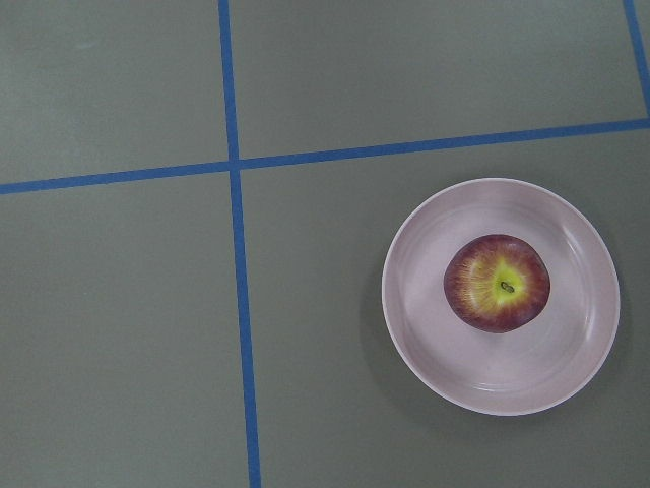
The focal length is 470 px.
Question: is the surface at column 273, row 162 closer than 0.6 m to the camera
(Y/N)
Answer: Y

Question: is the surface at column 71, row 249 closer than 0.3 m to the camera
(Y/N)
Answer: N

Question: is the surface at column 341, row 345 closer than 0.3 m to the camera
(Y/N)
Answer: N

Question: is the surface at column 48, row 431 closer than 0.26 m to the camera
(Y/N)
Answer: N

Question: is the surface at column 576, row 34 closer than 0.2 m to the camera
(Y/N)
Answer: N

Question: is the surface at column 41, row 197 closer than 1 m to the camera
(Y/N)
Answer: Y

